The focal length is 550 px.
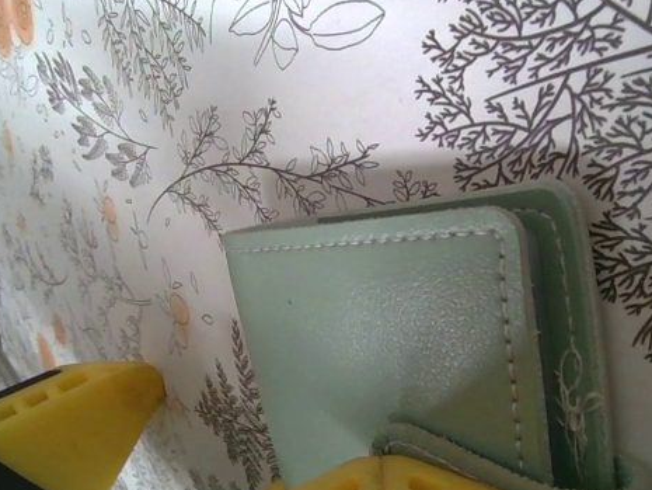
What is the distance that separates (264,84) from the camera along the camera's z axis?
12.8 centimetres

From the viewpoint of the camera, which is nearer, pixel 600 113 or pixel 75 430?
pixel 600 113

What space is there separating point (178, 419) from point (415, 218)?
164 mm

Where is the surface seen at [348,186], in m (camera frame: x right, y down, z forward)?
(0.005, -0.012, 0.112)

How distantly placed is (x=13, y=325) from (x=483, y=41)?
43.7 cm

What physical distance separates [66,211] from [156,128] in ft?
0.37

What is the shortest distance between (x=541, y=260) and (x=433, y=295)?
0.052 ft

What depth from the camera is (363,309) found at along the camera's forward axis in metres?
0.09

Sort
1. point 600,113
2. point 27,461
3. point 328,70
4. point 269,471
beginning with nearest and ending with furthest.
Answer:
point 600,113, point 328,70, point 269,471, point 27,461

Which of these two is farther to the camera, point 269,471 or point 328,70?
point 269,471

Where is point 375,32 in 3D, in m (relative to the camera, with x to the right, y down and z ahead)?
(0.009, -0.038, 0.100)

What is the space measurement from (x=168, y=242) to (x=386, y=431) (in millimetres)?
116

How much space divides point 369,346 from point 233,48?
0.08 m

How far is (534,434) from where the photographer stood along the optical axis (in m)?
0.07

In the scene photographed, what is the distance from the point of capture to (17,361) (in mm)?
449

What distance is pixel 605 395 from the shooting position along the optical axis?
0.07 metres

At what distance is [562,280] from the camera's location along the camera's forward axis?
2.84 inches

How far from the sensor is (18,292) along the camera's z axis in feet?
1.27

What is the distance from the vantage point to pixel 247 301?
4.41 inches

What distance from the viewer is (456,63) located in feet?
0.29

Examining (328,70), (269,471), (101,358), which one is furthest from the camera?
(101,358)

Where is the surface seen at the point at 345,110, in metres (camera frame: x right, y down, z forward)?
(0.004, -0.026, 0.109)

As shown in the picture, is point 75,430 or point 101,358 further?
point 101,358
